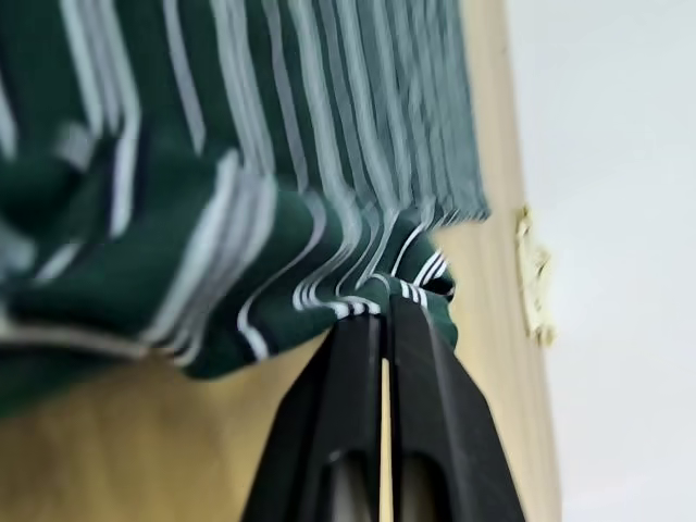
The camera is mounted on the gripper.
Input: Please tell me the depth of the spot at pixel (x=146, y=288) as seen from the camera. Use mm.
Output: 69 millimetres
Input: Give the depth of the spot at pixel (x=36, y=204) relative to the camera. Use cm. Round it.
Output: 6 centimetres
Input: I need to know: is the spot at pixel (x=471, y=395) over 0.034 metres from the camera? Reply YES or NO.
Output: YES
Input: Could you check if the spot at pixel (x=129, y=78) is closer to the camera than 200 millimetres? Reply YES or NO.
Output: YES
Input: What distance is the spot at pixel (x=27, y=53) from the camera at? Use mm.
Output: 64 millimetres
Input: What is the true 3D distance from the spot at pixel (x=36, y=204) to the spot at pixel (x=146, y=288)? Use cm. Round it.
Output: 3 centimetres
